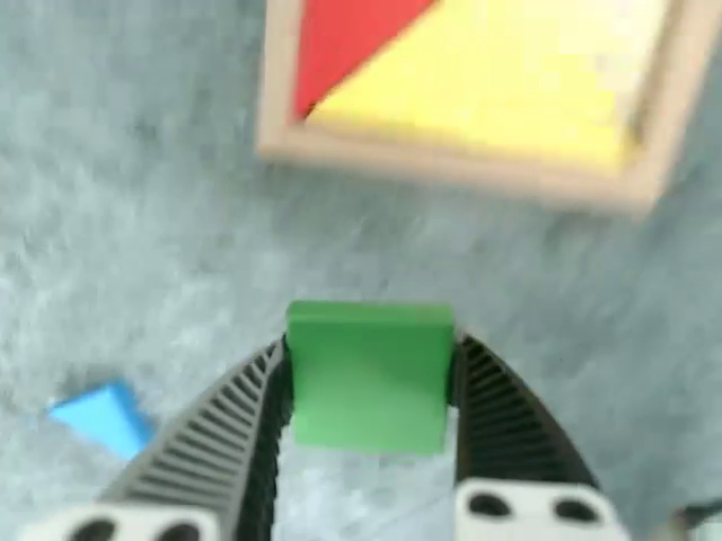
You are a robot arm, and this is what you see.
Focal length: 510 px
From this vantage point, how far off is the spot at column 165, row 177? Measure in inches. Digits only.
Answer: 6.3
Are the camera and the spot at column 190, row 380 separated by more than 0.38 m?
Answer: No.
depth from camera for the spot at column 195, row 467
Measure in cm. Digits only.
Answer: 8.2
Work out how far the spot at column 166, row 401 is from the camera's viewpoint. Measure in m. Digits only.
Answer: 0.195
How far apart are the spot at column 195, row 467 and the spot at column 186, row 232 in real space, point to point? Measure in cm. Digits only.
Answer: 9.8
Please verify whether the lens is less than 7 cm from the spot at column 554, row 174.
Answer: No.
